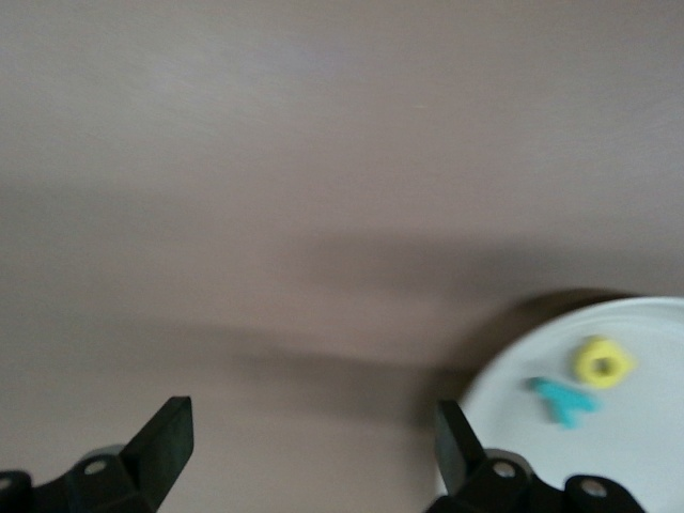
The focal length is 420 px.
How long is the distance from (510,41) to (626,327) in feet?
0.533

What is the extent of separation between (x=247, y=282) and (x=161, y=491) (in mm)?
120

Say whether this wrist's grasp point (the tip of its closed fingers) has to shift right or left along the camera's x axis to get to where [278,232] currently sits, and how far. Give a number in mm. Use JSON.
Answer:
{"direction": "left", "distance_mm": 25}

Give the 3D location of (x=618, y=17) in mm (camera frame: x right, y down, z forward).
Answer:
(132, -117, 199)

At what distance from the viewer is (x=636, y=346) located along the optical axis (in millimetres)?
226

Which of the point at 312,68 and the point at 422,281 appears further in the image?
the point at 422,281

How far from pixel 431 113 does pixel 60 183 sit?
0.199 meters

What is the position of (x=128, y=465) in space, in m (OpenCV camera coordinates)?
(-0.059, 0.057, 0.112)

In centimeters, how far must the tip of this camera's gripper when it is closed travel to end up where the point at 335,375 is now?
7.7

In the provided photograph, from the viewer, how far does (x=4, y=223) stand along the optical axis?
0.225 metres

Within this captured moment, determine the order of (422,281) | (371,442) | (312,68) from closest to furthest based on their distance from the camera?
(312,68) < (422,281) < (371,442)

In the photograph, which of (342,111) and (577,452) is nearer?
(342,111)

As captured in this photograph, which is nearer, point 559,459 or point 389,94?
point 389,94

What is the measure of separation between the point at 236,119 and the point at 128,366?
155mm

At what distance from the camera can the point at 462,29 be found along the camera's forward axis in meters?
0.201

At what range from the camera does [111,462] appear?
0.109m

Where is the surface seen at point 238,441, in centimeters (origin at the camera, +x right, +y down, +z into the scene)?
(-6.5, 11.2, 25.1)

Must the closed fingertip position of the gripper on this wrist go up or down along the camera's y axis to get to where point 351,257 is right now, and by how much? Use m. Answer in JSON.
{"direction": "up", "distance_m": 0.060}

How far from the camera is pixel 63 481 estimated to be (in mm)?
102

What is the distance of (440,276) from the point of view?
0.227 metres

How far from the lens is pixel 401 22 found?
0.658 feet

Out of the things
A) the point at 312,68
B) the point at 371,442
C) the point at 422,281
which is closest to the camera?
the point at 312,68

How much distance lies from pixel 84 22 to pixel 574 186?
26.2cm

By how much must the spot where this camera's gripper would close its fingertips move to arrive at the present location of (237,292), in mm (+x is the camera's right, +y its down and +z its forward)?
(-49, -41, 67)

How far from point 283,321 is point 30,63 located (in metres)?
0.185

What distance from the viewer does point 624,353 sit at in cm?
22.5

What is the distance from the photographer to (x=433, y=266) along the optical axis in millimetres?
226
